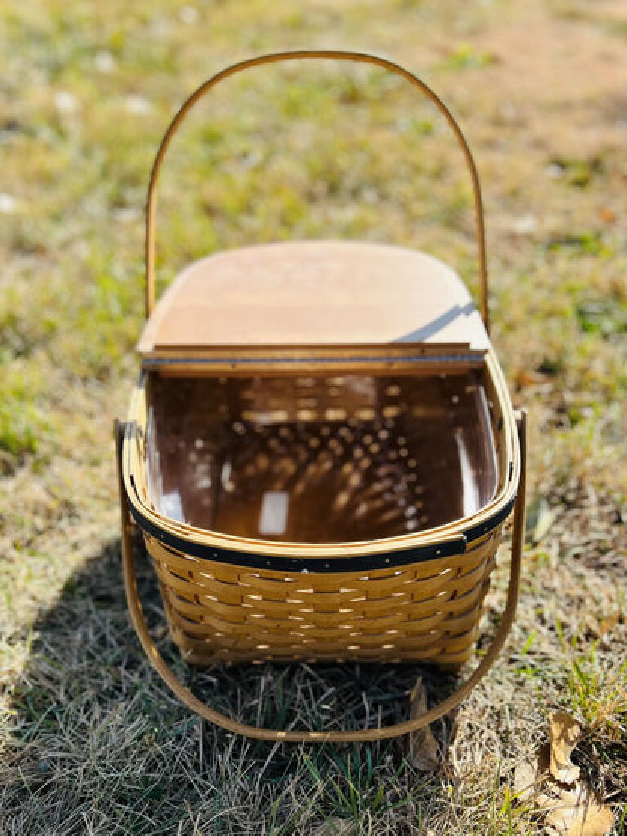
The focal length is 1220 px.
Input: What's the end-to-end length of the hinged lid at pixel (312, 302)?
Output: About 25.6 cm.
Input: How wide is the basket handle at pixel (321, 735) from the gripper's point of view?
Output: About 26.5 cm.
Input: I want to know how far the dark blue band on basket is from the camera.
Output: About 77.2 cm.
